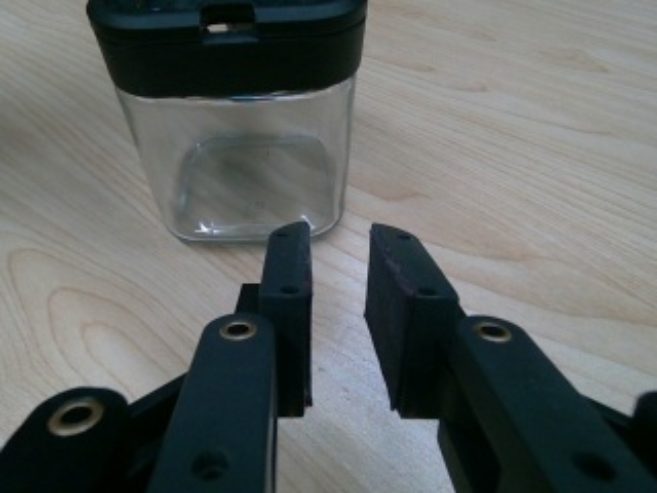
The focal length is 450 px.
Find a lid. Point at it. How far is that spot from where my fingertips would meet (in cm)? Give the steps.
Where the fingertips would meet: at (338, 280), depth ≈ 11.2 cm
Lid: at (218, 48), depth ≈ 10.8 cm
Forward = object depth − fingertip depth = 10.8 − 11.2 = -0.4 cm
Right of the fingertips ≈ -2.9 cm
Down from the fingertips ≈ -5.7 cm
Total distance = √(forward² + right² + down²) = √((-0.4)² + (-2.9)² + (-5.7)²) = 6.4 cm
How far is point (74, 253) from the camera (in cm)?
17.1
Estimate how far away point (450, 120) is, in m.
0.223
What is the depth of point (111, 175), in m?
0.199
